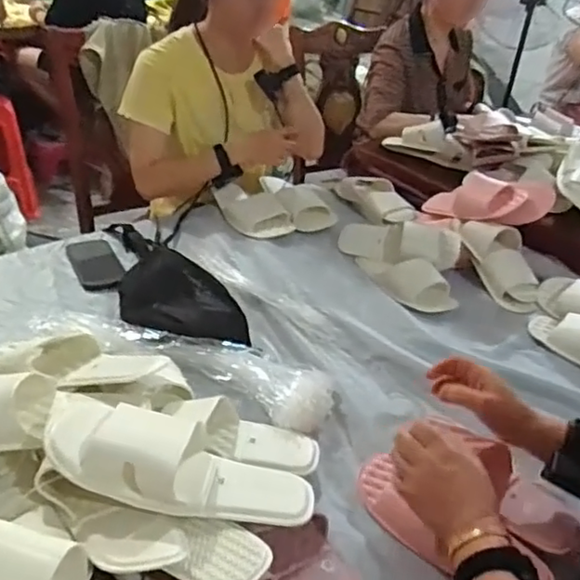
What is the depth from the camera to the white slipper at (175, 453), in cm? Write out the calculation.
Edge pixels: (43, 433), (314, 504)
Real size across the view: about 28.8 cm
Apparent size = sqrt((314 - 43)^2 + (504 - 433)^2) = 280 px
Focal length: about 620 px
Depth = focal length * real size / apparent size = 620 * 28.8 / 280 = 63.8 cm
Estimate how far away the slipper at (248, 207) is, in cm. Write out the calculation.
Edge pixels: (217, 205), (294, 225)
Real size across the view: about 16.8 cm
Apparent size = sqrt((294 - 217)^2 + (225 - 205)^2) = 80 px
Depth = focal length * real size / apparent size = 620 * 16.8 / 80 = 130.2 cm
